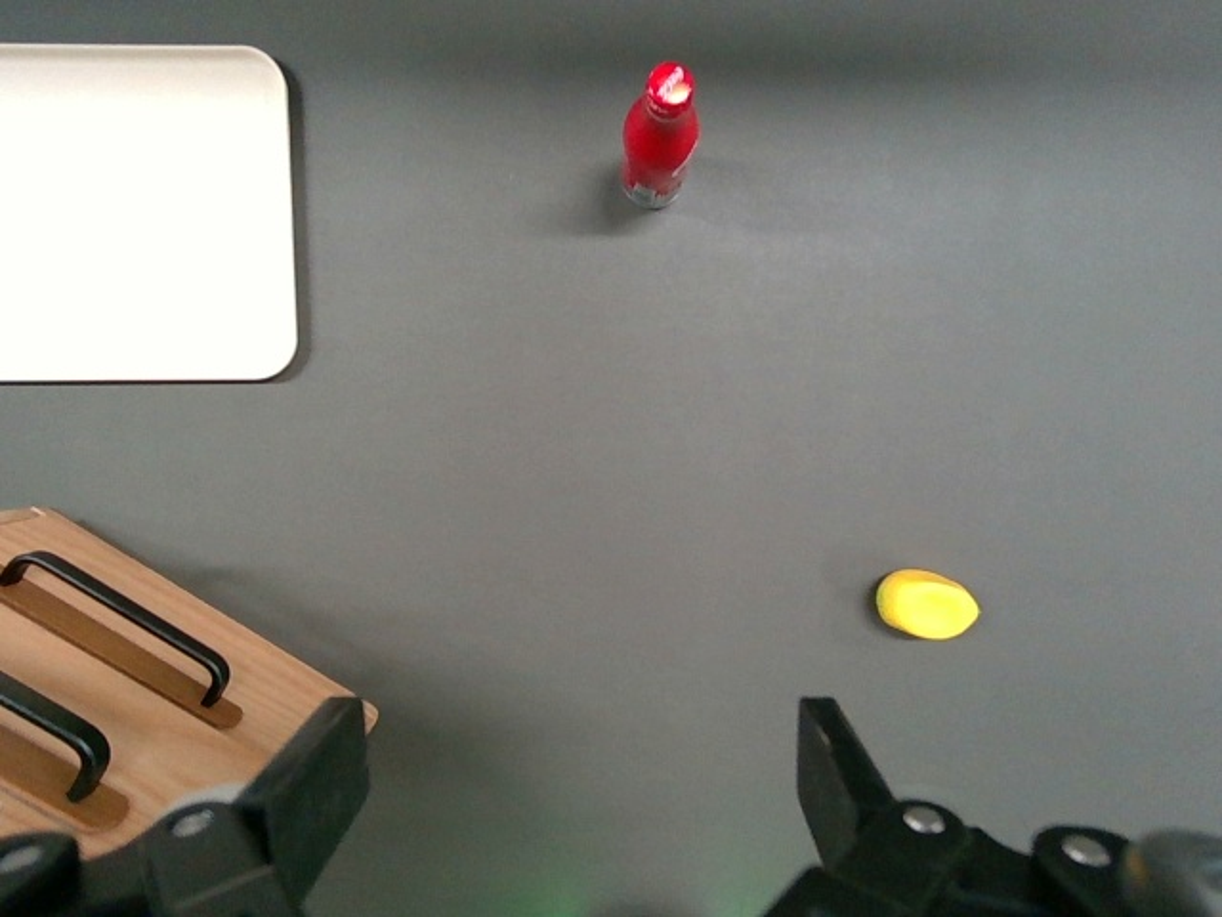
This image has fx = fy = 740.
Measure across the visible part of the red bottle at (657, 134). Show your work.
True size ≈ 5.2 cm
Opposite edges: (623, 134), (697, 134)
Size in pixels = 697 - 623 = 74 px
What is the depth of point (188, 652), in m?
0.509
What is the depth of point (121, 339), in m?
0.617
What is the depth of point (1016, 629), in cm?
66.2
